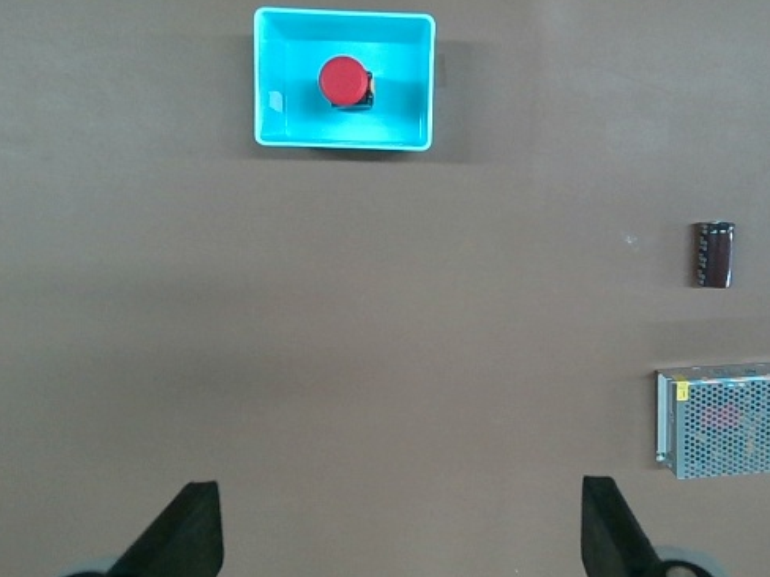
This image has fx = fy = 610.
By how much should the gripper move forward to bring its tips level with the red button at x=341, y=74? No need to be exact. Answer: about 34 centimetres
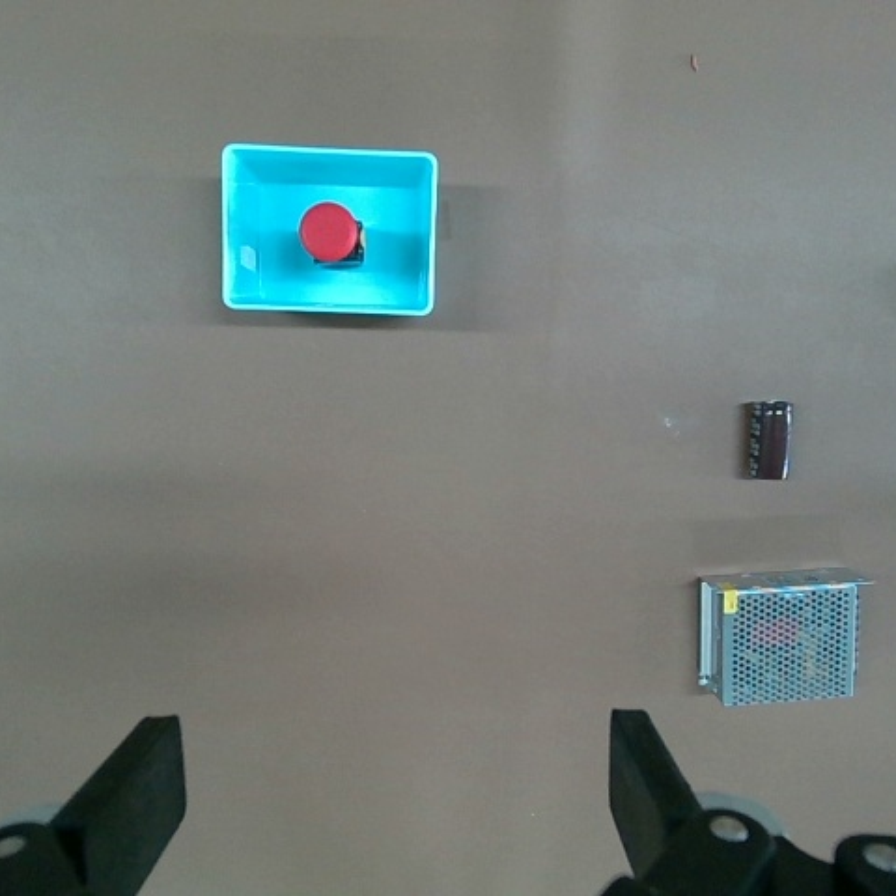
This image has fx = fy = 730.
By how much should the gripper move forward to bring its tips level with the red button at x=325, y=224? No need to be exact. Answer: about 33 centimetres
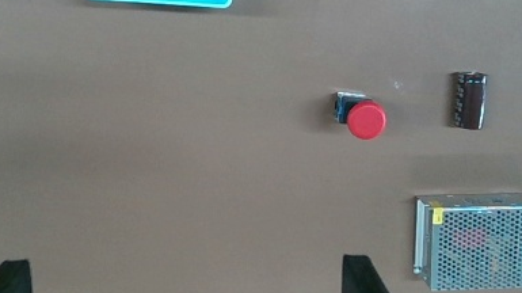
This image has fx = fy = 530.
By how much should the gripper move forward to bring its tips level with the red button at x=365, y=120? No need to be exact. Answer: about 36 centimetres
